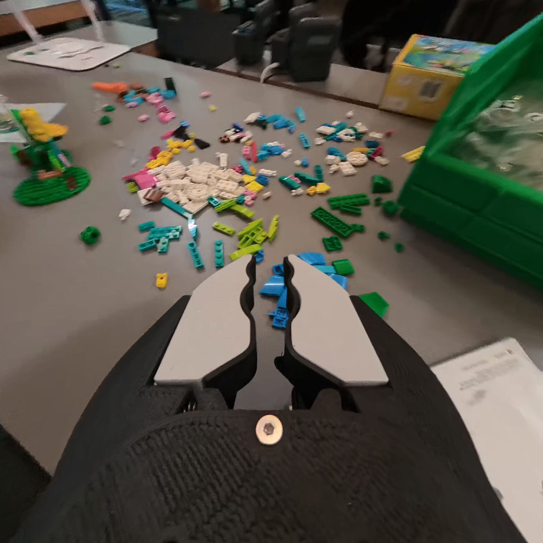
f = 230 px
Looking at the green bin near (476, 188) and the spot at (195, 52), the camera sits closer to the green bin near (476, 188).
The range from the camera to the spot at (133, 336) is 18.3 cm.
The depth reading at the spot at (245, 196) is 27.1 cm.
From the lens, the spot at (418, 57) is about 36.4 cm away.
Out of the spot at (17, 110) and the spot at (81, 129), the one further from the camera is the spot at (81, 129).
